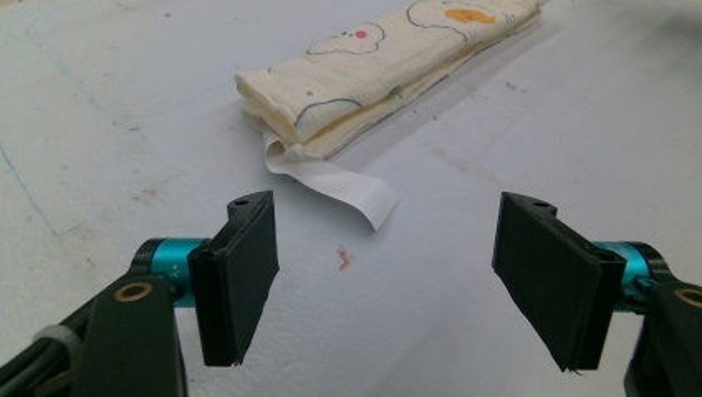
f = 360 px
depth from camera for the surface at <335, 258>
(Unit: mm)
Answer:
169 millimeters or so.
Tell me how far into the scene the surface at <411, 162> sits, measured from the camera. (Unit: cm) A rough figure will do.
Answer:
Looks like 21 centimeters.
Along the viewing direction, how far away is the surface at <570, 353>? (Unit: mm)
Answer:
It's 72 millimeters away.
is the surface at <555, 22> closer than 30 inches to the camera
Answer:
Yes
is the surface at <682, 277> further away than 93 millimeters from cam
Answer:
Yes
